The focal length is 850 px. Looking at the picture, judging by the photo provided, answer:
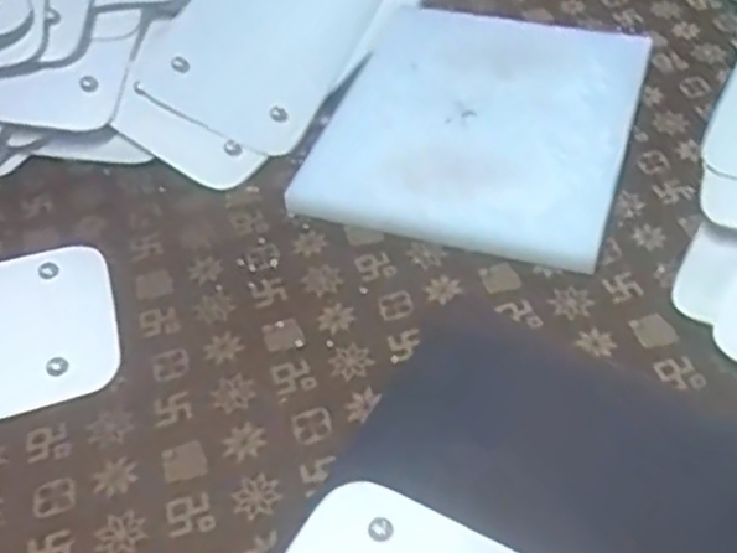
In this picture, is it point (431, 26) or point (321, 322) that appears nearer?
point (321, 322)

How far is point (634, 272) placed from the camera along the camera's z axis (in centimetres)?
50.9

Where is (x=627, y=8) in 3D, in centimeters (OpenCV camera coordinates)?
(20.9, -21.6, 68.3)

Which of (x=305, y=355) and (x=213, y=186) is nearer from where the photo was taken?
(x=305, y=355)

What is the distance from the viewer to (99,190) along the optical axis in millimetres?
587

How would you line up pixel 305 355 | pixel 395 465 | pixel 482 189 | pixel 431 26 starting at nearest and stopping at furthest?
pixel 395 465 → pixel 305 355 → pixel 482 189 → pixel 431 26

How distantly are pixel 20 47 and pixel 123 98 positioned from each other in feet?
0.248

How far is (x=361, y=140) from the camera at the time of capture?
0.577m

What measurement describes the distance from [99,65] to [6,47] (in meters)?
0.060

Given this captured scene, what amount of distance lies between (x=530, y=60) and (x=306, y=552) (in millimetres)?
399

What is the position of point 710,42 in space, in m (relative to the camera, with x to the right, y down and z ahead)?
(0.265, -0.181, 0.654)

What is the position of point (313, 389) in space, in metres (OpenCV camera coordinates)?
(-0.030, 0.063, 0.467)

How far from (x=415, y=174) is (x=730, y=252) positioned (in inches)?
7.79

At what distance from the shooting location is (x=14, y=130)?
592 millimetres

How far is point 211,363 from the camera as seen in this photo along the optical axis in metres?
0.484

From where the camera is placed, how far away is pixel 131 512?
0.423 metres

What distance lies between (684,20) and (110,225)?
46.5 centimetres

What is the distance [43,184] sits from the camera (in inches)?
23.51

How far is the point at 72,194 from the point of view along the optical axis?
1.923 ft

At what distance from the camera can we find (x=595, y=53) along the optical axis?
61.9 centimetres

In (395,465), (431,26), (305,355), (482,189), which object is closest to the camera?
(395,465)

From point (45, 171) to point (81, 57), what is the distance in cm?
8.4

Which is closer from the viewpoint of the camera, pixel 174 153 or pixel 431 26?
pixel 174 153
